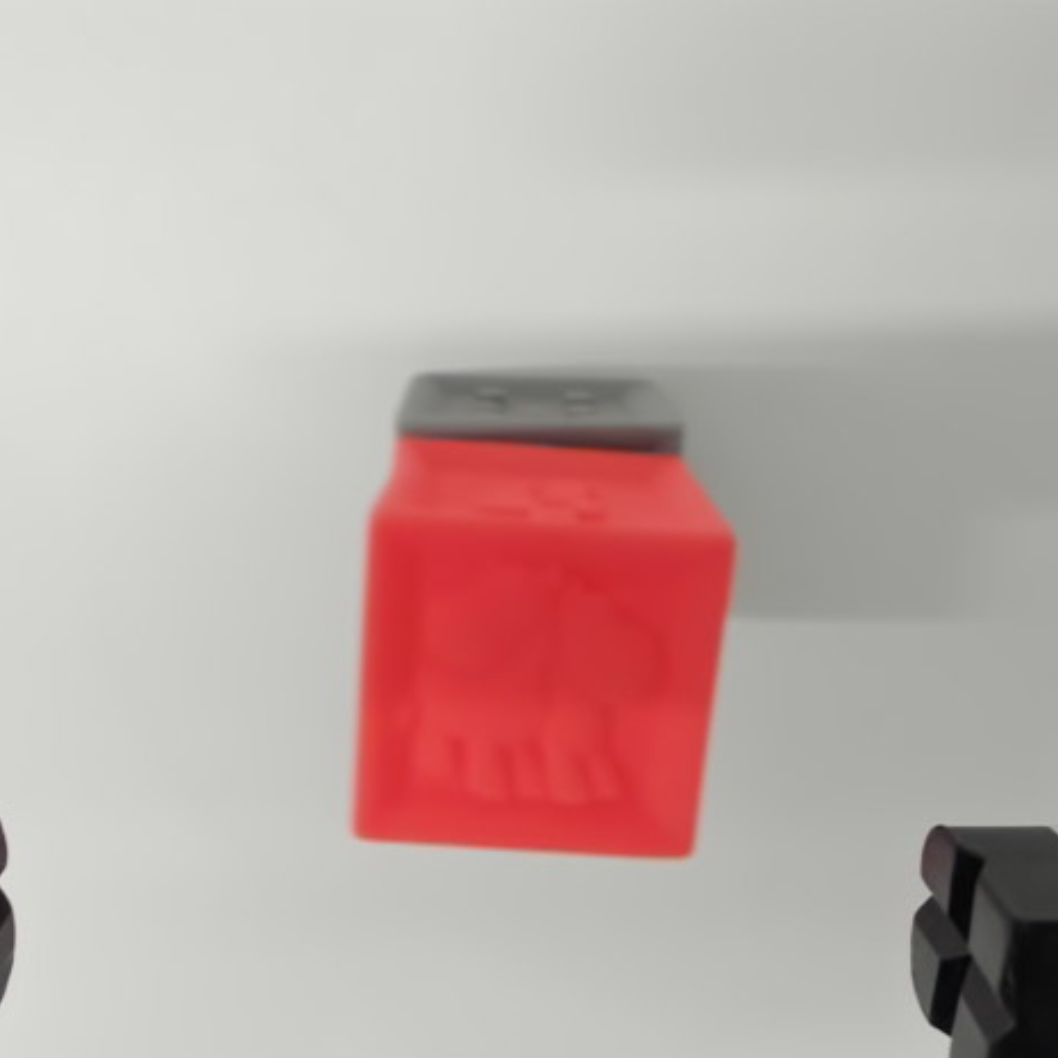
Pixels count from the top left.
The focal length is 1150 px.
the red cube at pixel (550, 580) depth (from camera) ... 16.9 centimetres
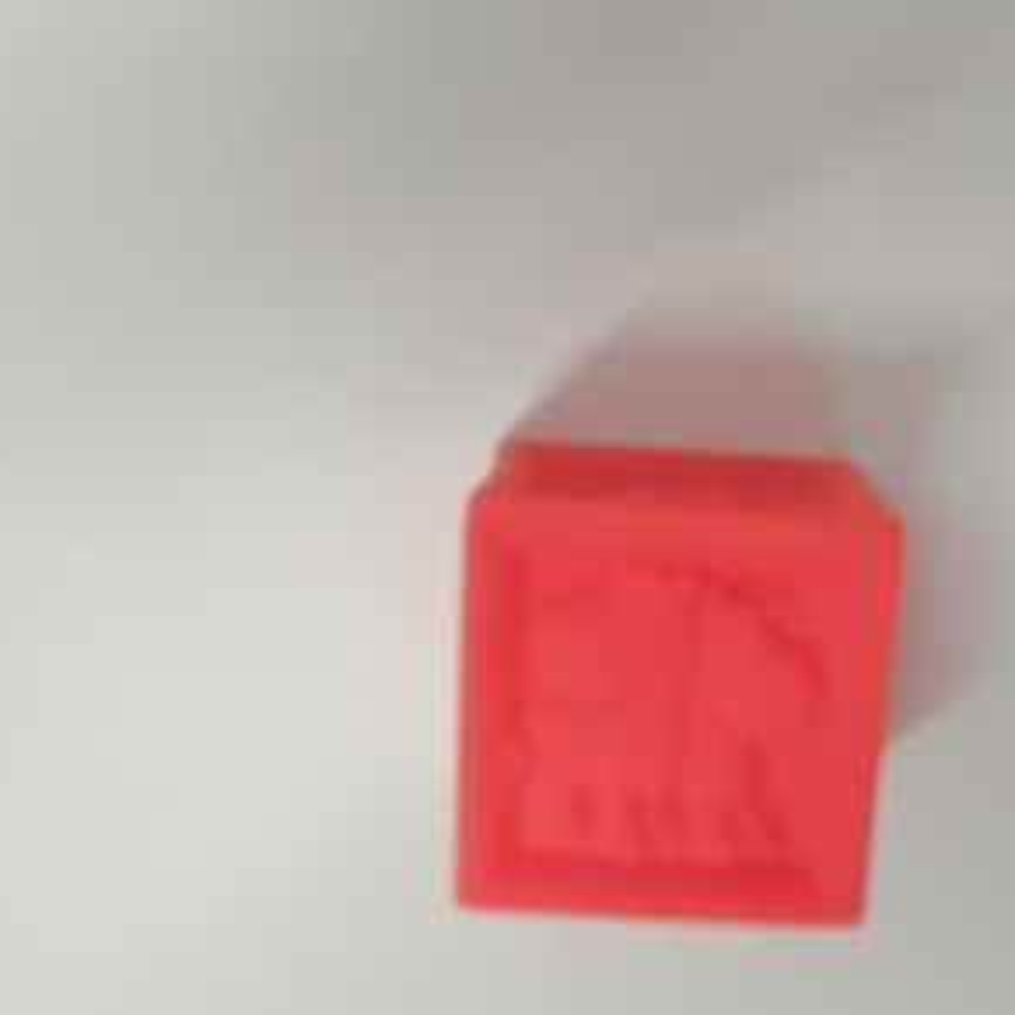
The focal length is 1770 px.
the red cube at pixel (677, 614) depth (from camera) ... 22.0 centimetres
